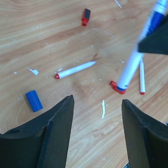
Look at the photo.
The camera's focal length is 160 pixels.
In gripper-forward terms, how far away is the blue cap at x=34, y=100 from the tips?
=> 4.8 centimetres
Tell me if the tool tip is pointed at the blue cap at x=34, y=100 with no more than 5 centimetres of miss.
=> no
